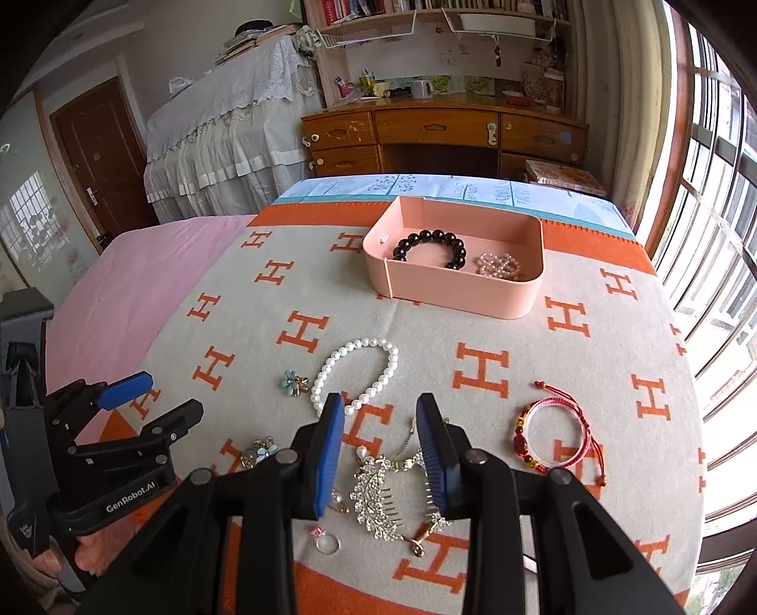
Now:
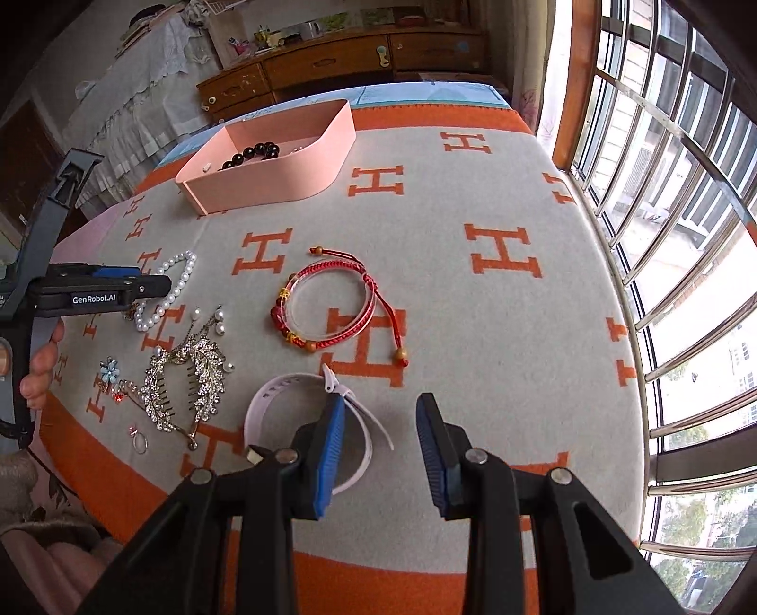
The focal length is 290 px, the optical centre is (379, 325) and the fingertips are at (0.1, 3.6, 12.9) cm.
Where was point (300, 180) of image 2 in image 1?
[515, 305]
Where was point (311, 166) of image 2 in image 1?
[529, 295]
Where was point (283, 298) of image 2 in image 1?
[521, 427]
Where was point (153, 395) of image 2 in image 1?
[372, 504]
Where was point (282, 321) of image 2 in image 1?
[526, 450]
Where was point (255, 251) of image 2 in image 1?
[475, 367]
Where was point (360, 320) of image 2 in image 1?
[579, 453]
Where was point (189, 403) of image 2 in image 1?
[423, 515]
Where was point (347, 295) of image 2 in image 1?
[566, 429]
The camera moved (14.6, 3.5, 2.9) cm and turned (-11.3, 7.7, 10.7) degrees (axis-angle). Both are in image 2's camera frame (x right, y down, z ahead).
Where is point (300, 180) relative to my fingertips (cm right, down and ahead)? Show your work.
Match in image 1: (515, 305)
Lens distortion: too large to triangulate
Depth by eye ≈ 21.2 cm
Right of the camera ≈ -6.5 cm
Down from the camera ≈ -12.0 cm
From the fingertips = (right, down, depth) - fingertips = (-6.5, -12.0, 21.2) - (0.1, 3.6, 12.9) = (-6.6, -15.6, 8.3) cm
Between the fingers? no
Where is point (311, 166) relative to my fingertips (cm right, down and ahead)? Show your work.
Match in image 1: (529, 295)
Lens distortion: too large to triangulate
Depth by eye ≈ 20.4 cm
Right of the camera ≈ -5.5 cm
Down from the camera ≈ -12.9 cm
From the fingertips = (right, down, depth) - fingertips = (-5.5, -12.9, 20.4) - (0.1, 3.6, 12.9) = (-5.6, -16.5, 7.5) cm
Between the fingers? no
